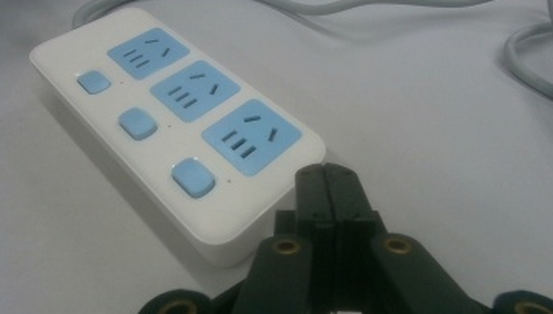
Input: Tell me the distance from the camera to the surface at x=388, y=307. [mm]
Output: about 60 millimeters
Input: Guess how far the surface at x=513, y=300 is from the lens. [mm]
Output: about 55 millimeters
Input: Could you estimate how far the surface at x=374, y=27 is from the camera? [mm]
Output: about 253 millimeters
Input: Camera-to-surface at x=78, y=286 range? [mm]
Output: about 146 millimeters
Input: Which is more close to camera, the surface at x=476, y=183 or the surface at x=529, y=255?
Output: the surface at x=529, y=255
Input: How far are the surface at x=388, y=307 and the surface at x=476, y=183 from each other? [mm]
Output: about 144 millimeters
